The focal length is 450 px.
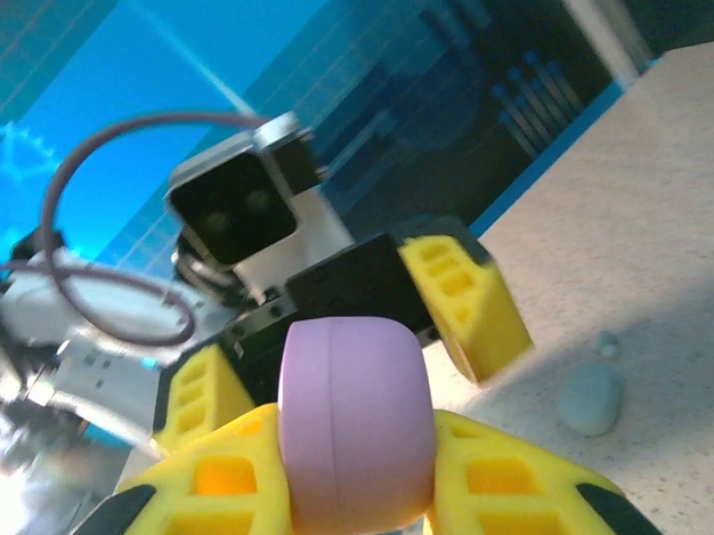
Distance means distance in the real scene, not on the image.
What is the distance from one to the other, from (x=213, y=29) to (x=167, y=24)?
6.2 cm

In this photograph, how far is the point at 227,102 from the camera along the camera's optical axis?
656mm

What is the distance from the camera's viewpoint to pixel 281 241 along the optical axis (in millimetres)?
200

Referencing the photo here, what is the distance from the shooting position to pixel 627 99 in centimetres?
66.8

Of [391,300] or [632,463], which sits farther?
[632,463]

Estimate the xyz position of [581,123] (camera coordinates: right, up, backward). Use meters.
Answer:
(0.375, 0.241, -0.743)

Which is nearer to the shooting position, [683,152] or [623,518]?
[623,518]

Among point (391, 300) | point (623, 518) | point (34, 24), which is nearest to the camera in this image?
point (623, 518)

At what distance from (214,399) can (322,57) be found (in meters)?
0.625

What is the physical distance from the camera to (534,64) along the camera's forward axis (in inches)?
28.43

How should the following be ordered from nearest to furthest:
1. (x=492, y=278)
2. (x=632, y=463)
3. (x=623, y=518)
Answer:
(x=623, y=518)
(x=492, y=278)
(x=632, y=463)

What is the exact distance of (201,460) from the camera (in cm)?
6.8

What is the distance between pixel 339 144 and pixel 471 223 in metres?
0.268

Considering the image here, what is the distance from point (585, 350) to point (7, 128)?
0.780 meters

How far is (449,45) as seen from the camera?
690 millimetres

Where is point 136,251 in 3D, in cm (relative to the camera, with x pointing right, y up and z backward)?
(-34.6, 2.5, -69.6)

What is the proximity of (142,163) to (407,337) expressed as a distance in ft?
2.253

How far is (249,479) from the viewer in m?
0.066

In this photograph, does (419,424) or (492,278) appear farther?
(492,278)

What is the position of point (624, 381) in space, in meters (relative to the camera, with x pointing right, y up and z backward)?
(0.225, -0.096, -0.371)

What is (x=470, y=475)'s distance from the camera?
66mm

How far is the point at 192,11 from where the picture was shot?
0.614 metres

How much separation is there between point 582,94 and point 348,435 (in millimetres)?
847
